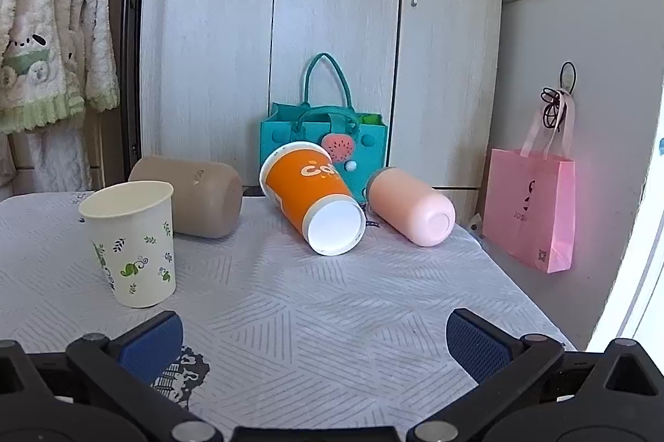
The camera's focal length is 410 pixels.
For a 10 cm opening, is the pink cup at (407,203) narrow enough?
Yep.

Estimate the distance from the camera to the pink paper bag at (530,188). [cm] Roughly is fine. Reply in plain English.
The distance between the lens and the pink paper bag at (530,188) is 91 cm.

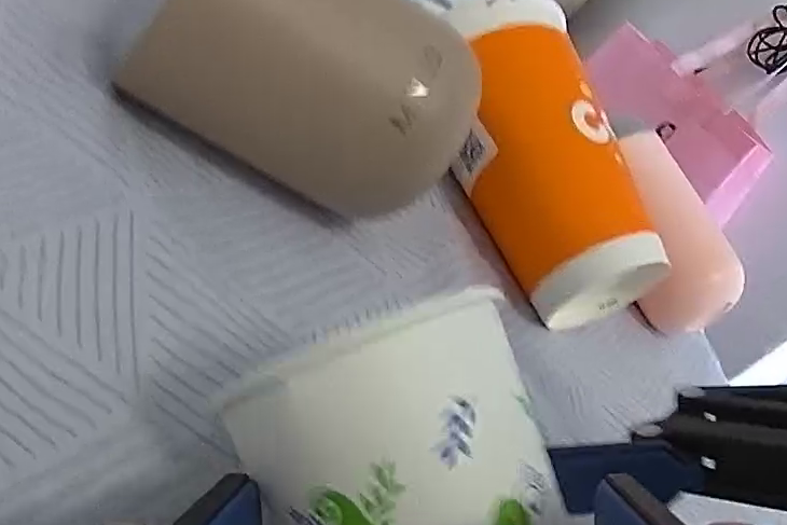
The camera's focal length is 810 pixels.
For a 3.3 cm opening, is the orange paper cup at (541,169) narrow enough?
Nope.

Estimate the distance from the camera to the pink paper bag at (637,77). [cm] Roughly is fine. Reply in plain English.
The distance between the lens and the pink paper bag at (637,77) is 103 cm.

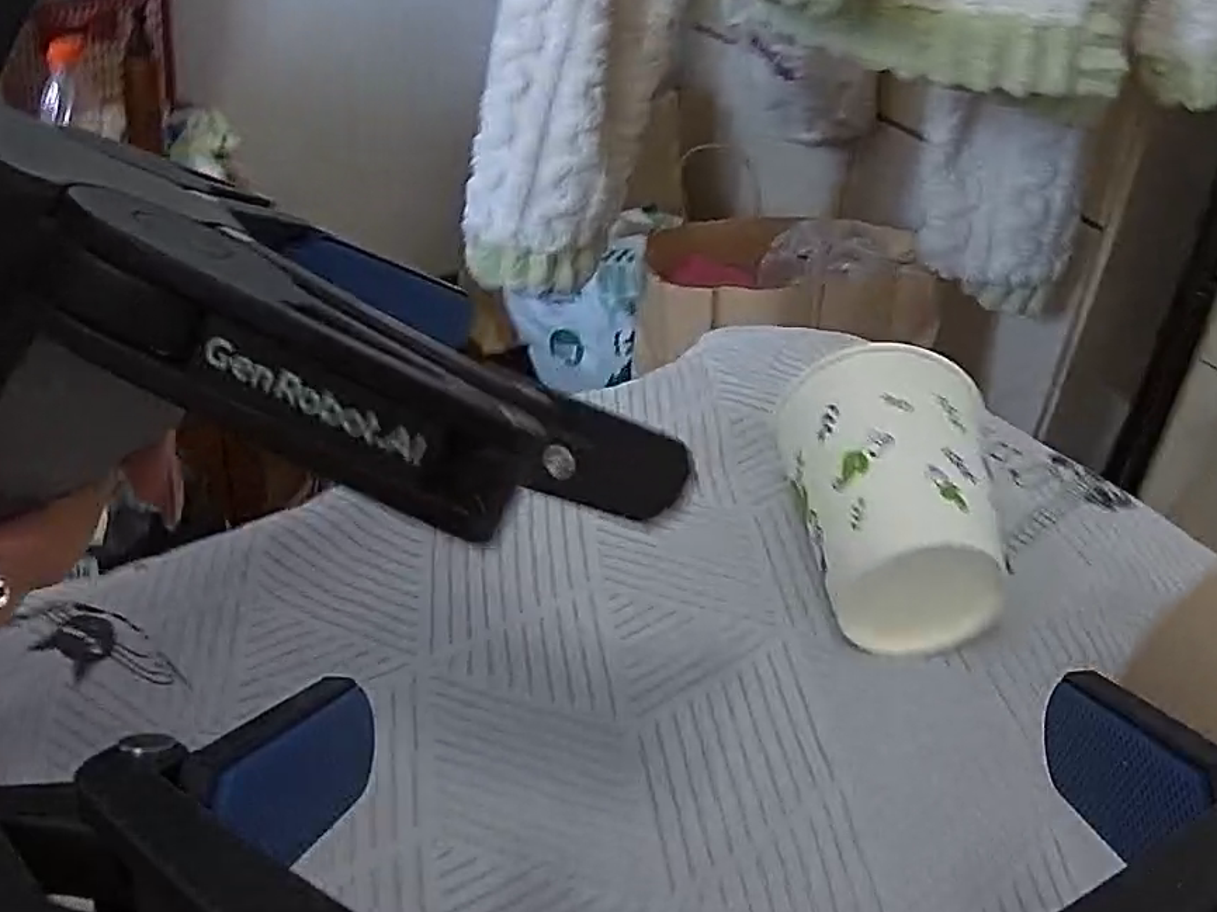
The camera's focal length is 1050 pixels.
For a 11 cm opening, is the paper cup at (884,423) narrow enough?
Yep.

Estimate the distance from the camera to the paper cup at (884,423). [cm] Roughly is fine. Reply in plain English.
The distance between the lens and the paper cup at (884,423) is 31 cm.

